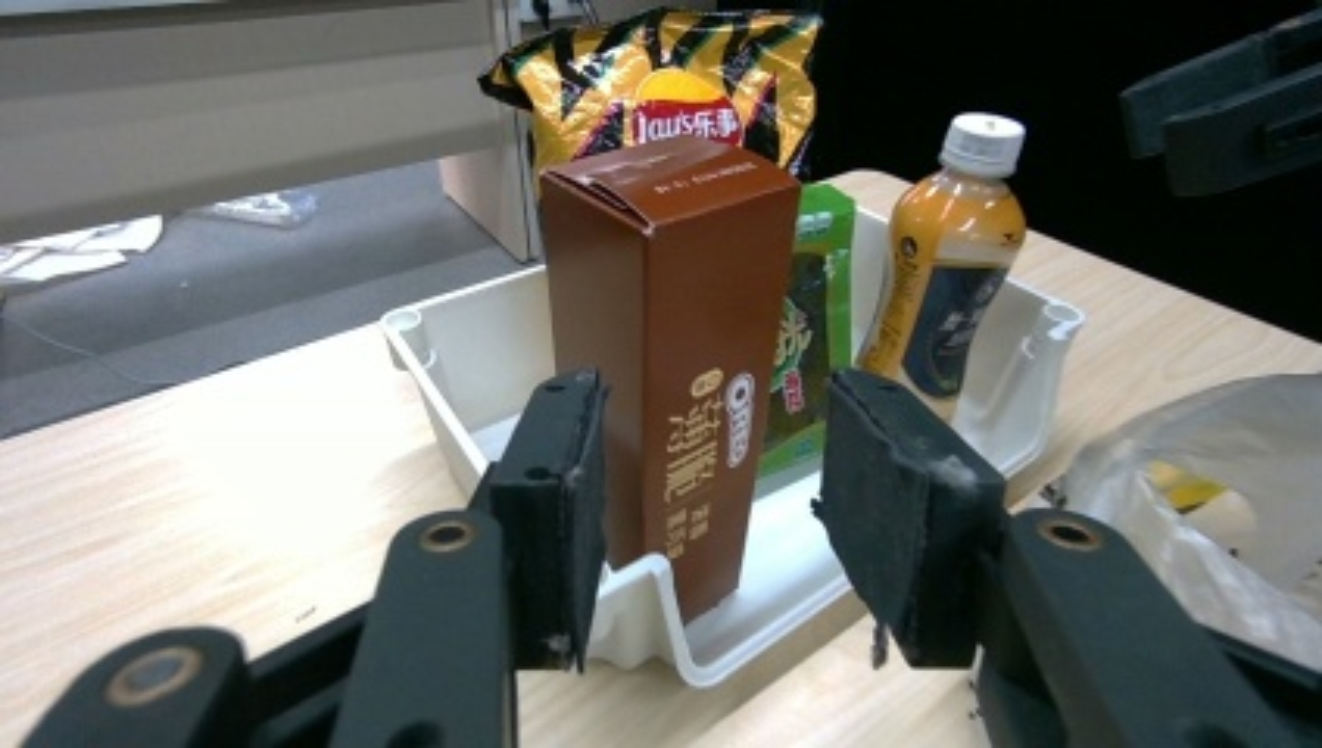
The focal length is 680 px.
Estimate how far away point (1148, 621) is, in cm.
5.5
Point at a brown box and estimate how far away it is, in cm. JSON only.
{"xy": [668, 210], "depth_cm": 16.4}
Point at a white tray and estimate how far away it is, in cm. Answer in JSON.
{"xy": [469, 335], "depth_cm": 35.2}
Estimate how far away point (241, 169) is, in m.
1.324
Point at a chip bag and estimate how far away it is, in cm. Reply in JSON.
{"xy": [668, 73], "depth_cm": 30.3}
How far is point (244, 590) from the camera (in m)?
0.296
